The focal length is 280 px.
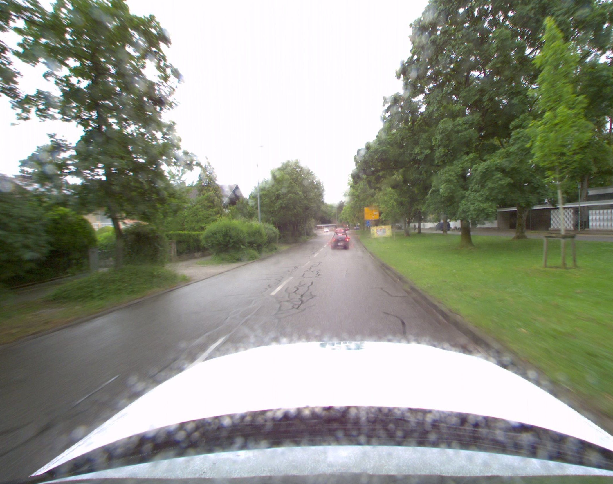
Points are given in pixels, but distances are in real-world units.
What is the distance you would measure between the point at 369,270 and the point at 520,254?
736 cm

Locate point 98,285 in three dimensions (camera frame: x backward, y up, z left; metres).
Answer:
(-8.71, -1.20, 5.78)

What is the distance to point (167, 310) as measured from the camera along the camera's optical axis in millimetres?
6756

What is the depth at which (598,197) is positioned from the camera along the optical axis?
31.5m

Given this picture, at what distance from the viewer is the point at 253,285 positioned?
900 centimetres

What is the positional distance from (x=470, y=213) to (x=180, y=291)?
11913 mm

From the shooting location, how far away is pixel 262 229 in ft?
71.7

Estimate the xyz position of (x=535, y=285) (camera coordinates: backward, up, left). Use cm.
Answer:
(-599, -101, -534)

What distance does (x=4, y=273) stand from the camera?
6.58 meters

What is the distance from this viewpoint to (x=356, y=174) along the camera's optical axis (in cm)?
1917

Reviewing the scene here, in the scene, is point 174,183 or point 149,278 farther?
point 174,183

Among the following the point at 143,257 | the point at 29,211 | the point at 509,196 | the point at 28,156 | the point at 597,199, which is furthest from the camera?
the point at 597,199

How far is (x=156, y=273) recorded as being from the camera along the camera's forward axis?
10.1m

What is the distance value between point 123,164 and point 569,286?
10.9 meters

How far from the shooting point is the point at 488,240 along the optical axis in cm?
2107

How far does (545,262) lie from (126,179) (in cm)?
1278

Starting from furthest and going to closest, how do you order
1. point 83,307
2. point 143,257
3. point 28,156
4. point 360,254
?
point 360,254 → point 143,257 → point 28,156 → point 83,307

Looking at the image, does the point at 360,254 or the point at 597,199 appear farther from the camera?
the point at 597,199

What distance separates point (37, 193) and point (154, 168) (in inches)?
105

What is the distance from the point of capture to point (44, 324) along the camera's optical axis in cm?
612

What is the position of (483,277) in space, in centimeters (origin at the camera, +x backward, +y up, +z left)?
(-741, -98, -498)

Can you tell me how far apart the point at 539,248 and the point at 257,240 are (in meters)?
17.9
